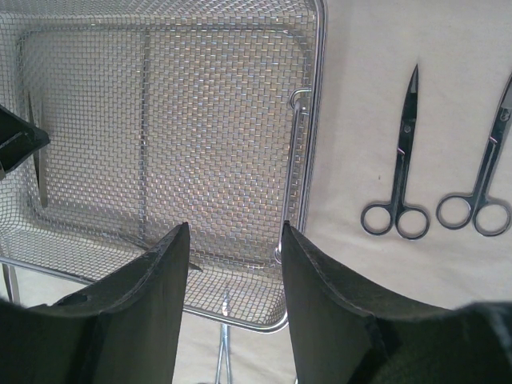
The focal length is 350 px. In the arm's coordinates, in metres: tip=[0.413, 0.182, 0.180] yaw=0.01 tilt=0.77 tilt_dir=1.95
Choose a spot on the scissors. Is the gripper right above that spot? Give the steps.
Scissors: pixel (476, 200)
Spot straight below the gripper: (296, 179)
Gap right in the image ~ 0.138 m
Gap up in the image ~ -0.009 m
Image right, in the arm's axes = (cos(yaw), sin(yaw)) = (cos(0.01), sin(0.01)) = (1.000, 0.010)
Image up, in the arm's axes = (-sin(yaw), cos(yaw)) = (-0.010, 1.000)
Move = gap right * image right + gap up * image up = 0.138 * (1.000, 0.010) + (-0.009) * (-0.010, 1.000) = (0.138, -0.008) m
Goal = tip + move = (0.413, 0.182) + (0.138, -0.008) = (0.551, 0.174) m
Distance to move = sqrt(0.138**2 + (-0.008)**2) = 0.138 m
Lined up (within 0.02 m)? 0.138 >= 0.02, so no
